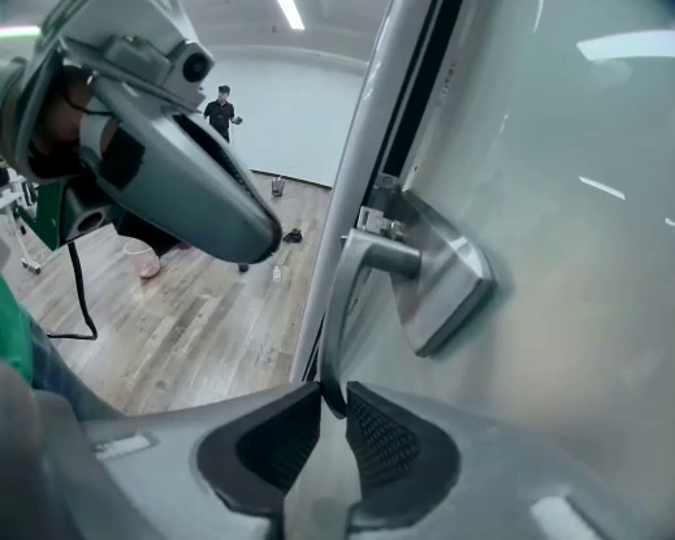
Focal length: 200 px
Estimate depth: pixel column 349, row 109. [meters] 3.432 m.
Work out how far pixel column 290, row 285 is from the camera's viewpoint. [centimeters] 159.4 cm.
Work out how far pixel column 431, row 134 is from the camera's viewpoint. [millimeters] 181 mm.
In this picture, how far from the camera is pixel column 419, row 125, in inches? 6.9 in.
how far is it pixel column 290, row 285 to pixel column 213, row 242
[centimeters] 156.9 cm.
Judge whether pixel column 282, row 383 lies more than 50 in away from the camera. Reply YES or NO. NO.
